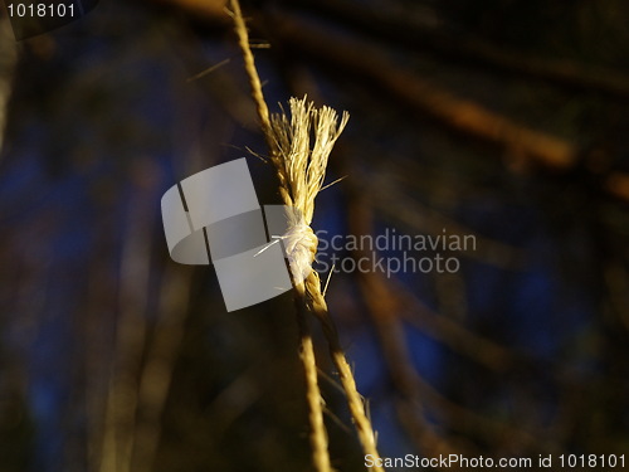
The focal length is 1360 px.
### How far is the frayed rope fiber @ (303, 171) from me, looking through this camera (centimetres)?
29.1 centimetres

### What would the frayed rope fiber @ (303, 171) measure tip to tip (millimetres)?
40 millimetres

